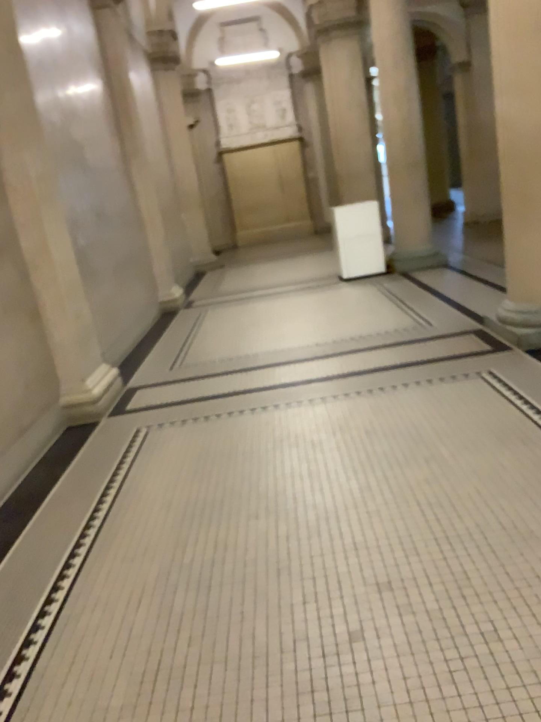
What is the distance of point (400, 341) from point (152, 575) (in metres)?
3.11

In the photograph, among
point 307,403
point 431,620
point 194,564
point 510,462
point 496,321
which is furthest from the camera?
point 496,321

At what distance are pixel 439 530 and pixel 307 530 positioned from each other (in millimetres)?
542

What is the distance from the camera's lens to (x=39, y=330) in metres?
4.23

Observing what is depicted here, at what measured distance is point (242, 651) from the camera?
196 cm

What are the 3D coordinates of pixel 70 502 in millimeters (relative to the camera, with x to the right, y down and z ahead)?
(-1064, 756, 3227)

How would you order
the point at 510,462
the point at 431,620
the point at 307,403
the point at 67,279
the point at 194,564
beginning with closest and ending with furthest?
the point at 431,620, the point at 194,564, the point at 510,462, the point at 307,403, the point at 67,279

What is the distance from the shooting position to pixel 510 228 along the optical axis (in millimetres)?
4383

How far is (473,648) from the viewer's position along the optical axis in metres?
1.81

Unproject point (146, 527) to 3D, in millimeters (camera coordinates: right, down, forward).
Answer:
(-580, 781, 2830)

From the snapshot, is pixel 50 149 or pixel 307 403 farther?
pixel 50 149

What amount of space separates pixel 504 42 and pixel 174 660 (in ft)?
13.7

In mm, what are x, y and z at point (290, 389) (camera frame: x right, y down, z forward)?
(134, 217, 4375)

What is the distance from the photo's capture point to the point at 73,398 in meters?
4.48

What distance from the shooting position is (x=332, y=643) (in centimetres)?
192

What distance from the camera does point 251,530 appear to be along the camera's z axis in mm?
2654

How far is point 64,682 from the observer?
197 centimetres

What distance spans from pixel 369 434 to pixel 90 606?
5.66 feet

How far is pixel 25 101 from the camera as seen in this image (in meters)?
4.19

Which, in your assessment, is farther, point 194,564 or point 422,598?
point 194,564

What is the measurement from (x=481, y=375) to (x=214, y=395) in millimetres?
1880

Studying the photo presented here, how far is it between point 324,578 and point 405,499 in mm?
613

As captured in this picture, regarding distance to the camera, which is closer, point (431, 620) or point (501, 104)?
point (431, 620)
